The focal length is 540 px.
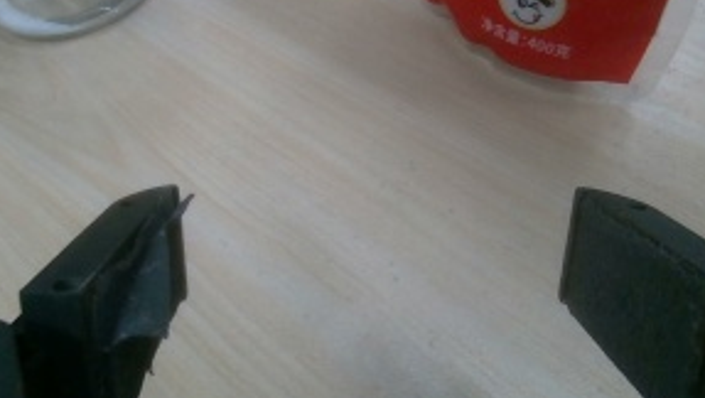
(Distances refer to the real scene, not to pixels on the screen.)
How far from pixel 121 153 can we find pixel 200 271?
5.9cm

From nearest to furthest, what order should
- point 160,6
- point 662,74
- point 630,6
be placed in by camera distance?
point 630,6, point 662,74, point 160,6

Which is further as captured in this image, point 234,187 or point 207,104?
point 207,104

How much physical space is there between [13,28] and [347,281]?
18.9cm

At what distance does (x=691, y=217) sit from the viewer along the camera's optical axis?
6.60 inches

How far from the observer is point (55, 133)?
18.8 cm

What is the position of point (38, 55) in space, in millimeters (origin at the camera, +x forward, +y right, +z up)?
(215, -133, 61)

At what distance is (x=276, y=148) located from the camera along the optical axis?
183mm

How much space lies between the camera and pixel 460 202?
0.559 feet

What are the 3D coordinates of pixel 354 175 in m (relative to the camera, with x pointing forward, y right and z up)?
(0.176, 0.001, 0.008)

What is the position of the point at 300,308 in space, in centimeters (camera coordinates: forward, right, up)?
(14.7, -1.4, -3.0)

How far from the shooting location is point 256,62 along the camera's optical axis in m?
0.210

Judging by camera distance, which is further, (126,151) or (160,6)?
(160,6)

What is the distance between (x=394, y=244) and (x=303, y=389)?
50 mm

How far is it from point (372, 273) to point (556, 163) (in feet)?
0.244

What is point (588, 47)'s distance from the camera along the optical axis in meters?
0.176

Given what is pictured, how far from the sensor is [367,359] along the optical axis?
5.49 inches

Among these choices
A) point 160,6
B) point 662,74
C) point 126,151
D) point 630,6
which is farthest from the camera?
point 160,6

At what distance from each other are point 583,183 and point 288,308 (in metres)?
0.102

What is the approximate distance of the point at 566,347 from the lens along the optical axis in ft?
0.466

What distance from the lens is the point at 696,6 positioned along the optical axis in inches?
8.99

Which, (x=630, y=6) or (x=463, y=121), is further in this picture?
(x=463, y=121)

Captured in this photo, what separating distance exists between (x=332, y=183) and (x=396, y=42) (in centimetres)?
7.5
